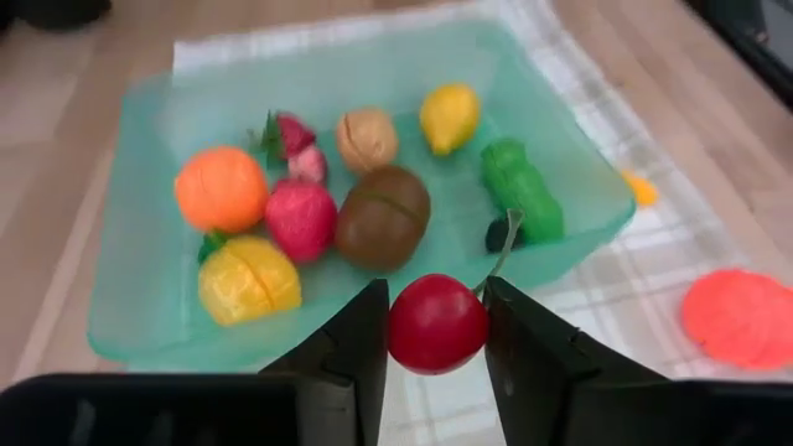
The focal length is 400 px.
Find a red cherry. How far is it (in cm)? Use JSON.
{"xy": [439, 322], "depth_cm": 9.1}
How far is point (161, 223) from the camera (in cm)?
24.4
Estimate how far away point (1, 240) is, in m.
0.272
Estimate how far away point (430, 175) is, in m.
0.293
